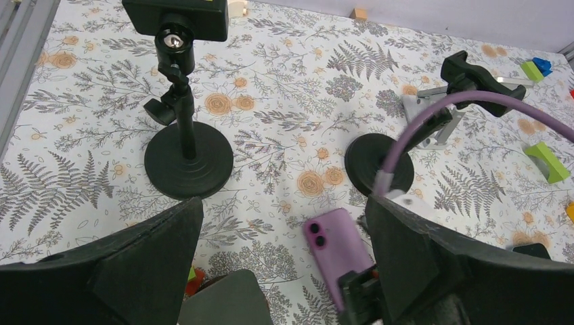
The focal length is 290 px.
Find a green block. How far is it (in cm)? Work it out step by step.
Pixel: (528, 67)
Opposite edges: (525, 62), (539, 81)
Apparent span = sqrt((539 - 525)^2 + (81 - 62)^2) = 24 px
Physical span: about 5.5 cm
Distance from the camera = focal length * physical span / apparent span = 290 * 5.5 / 24 = 66.5 cm
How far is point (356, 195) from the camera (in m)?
0.43
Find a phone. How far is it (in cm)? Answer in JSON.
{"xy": [329, 230], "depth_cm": 38.6}
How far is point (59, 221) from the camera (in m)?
0.33
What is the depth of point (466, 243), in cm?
8.4
